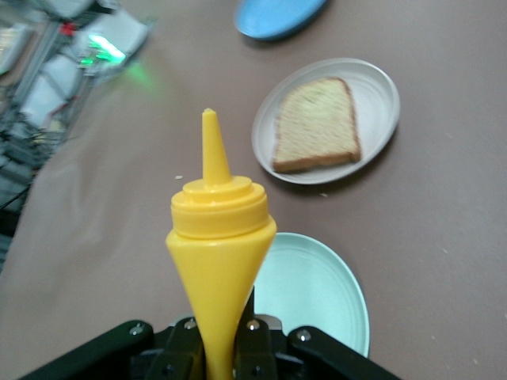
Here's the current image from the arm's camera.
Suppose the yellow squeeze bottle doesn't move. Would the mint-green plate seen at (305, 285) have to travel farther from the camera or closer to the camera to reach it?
closer
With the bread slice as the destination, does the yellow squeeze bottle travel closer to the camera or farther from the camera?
farther
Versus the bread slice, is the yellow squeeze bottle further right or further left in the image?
left
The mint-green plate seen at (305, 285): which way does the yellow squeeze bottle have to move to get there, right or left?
right
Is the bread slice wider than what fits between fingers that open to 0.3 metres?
no
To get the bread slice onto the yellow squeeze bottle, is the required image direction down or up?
down
